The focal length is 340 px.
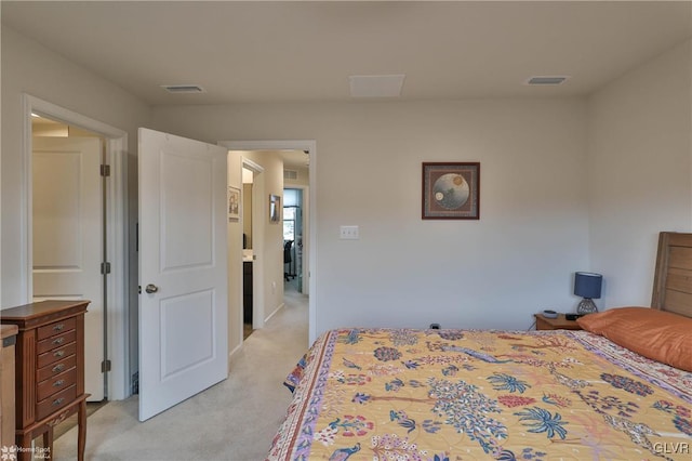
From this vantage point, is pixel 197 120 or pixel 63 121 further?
pixel 197 120

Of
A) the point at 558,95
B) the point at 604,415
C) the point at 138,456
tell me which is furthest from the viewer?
the point at 558,95

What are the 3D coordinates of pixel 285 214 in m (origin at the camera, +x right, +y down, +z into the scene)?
(-1.42, -0.37, 8.09)

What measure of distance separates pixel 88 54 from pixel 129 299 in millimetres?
1742

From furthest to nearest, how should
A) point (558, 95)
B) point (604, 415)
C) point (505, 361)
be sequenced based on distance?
point (558, 95), point (505, 361), point (604, 415)

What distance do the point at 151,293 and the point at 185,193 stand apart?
777 millimetres

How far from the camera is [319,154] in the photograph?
306 centimetres

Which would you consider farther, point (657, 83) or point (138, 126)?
point (138, 126)

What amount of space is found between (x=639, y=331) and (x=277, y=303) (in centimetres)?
441

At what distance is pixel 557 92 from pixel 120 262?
3.72m

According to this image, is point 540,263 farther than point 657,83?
Yes

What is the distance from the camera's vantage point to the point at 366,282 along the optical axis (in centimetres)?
306

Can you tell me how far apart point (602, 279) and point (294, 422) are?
2764 mm

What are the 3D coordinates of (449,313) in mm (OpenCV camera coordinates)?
(912, 731, 3029)

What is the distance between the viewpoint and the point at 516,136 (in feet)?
9.76

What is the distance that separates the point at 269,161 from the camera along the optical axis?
4.80 metres

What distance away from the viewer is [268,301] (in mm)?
4793

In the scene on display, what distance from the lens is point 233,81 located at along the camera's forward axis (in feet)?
8.44

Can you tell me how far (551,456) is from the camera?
3.18ft

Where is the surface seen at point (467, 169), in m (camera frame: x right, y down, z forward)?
(1.06, -0.53, 2.99)

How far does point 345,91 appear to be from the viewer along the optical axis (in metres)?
2.77

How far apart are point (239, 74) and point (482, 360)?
2.38 metres

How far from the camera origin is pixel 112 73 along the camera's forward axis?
2.43 m
